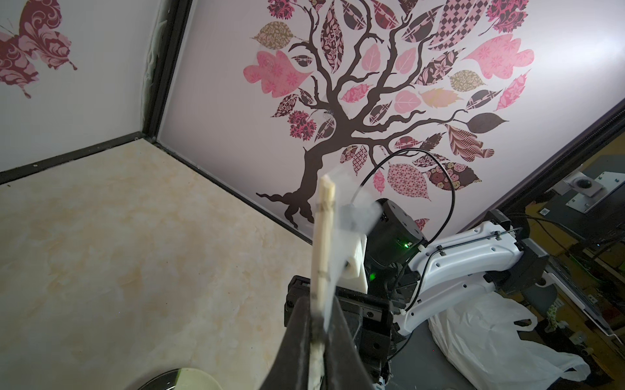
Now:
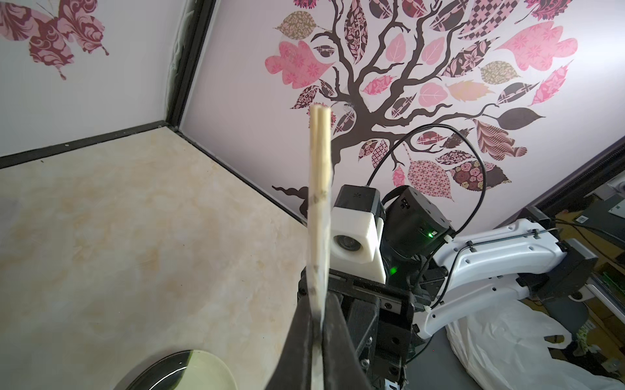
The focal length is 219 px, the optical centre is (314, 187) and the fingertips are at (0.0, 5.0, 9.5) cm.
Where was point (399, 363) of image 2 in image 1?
[379, 366]
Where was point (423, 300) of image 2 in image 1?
[398, 303]
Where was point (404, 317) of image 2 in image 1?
[384, 324]
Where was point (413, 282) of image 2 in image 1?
[390, 288]
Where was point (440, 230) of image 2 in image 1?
[414, 241]
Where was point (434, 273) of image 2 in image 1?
[408, 278]
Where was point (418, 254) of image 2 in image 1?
[395, 262]
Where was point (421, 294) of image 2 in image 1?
[397, 299]
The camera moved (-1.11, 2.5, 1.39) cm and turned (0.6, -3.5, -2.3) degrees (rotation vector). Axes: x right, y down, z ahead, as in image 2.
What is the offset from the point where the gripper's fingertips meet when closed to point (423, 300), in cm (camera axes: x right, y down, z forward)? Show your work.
In image 1: (398, 303)
Lens distortion: small
Corrected for the turn = (398, 303) rotated by (-0.6, 3.5, 2.3) degrees = (409, 313)
Parallax in x = 409 - 423 = -14 px
Pixels from centre = 409 - 314 = 95 px
Depth = (focal length * move right - pixels from centre * move ahead) / parallax = (219 * (-1.11) - 95 * 1.39) / (-14) = (-243.09 - 132.05) / (-14) = -375.14 / (-14) = 26.8 cm
Right of the camera ≈ 13.3 cm
Down from the camera ≈ 13.0 cm
From the fingertips = (right, down, depth) - fingertips = (13.3, 13.0, 26.8) - (0.0, 5.0, 9.5) = (13.3, 8.0, 17.3) cm
Would closing now pinch that exact spot? no
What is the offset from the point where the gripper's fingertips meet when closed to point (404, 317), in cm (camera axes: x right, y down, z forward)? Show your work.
In image 1: (384, 324)
Lens distortion: small, but non-square pixels can throw off triangulation
Estimated depth ≈ 18.6 cm
Right of the camera ≈ 7.7 cm
Down from the camera ≈ 10.4 cm
From the fingertips = (right, down, depth) - fingertips = (7.7, 10.4, 18.6) - (0.0, 5.0, 9.5) = (7.7, 5.4, 9.1) cm
Would closing now pinch that exact spot? no
